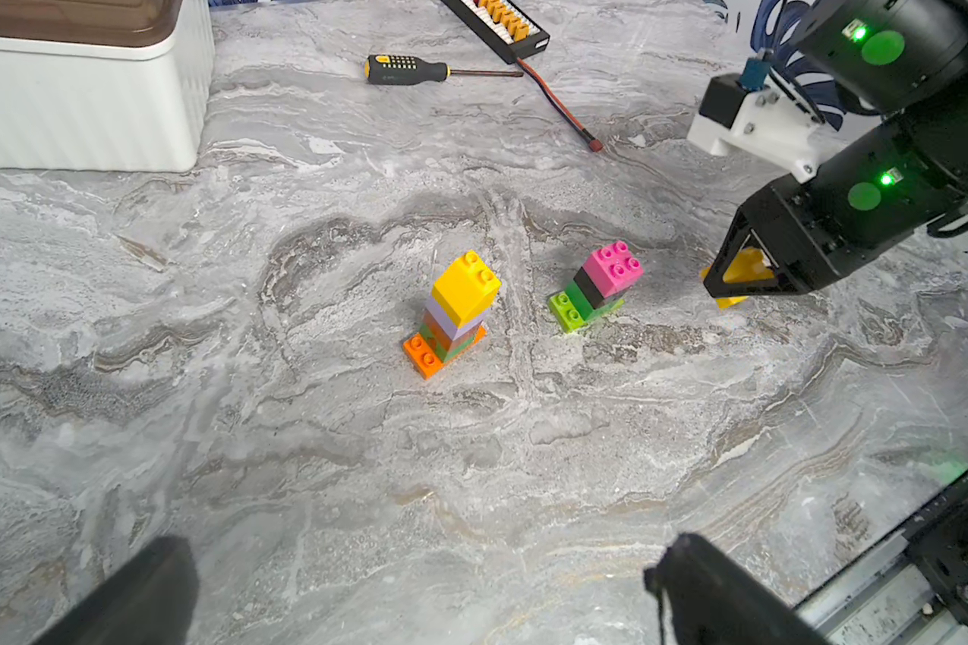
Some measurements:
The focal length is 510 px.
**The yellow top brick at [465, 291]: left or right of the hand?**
right

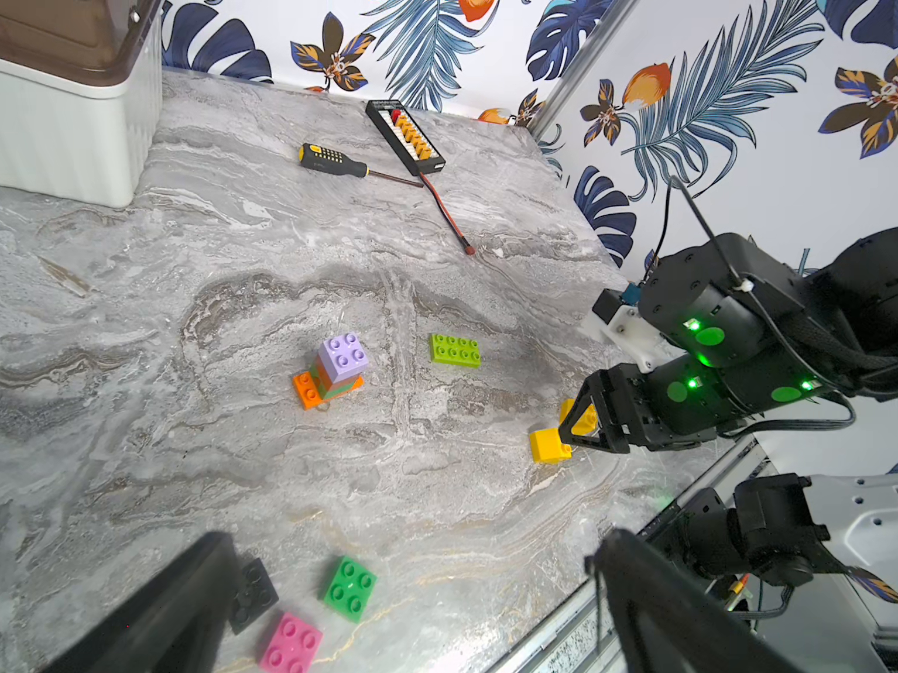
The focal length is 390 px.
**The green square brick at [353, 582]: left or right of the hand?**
left

